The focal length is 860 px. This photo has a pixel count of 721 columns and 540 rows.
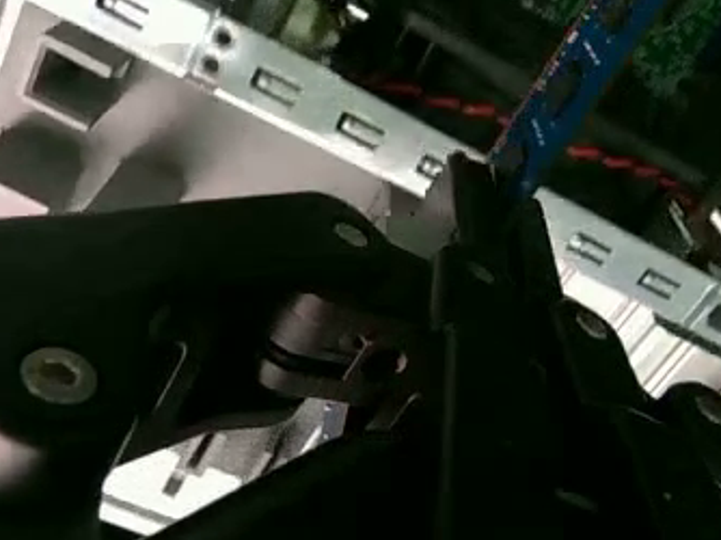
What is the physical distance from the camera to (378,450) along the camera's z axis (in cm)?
8.8

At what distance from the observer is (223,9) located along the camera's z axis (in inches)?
8.06

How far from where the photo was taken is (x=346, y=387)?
0.374 feet

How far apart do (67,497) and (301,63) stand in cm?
14.2

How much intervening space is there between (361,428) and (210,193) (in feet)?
0.980

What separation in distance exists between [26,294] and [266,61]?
0.127m

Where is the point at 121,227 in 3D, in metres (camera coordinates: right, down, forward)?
(-0.026, -0.005, 0.097)

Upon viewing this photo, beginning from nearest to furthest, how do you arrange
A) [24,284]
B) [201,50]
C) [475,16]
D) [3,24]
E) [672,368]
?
[24,284], [201,50], [475,16], [3,24], [672,368]

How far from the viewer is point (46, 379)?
0.249 ft

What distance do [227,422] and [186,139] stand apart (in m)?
0.295

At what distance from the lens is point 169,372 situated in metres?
0.097

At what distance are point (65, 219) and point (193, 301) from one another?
0.63 inches

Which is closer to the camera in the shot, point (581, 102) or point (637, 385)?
point (637, 385)

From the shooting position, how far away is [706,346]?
241mm

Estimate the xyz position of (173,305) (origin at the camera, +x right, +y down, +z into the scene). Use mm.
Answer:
(-20, 4, 92)

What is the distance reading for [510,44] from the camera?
254mm

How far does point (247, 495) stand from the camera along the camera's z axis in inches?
3.06

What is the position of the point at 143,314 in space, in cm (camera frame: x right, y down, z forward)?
(-2.2, 0.4, 8.7)

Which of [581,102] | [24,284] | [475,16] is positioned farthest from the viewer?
[475,16]

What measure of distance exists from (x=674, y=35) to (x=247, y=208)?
28.3 cm

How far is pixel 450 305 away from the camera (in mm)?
110

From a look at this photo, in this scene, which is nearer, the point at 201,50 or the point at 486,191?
the point at 486,191
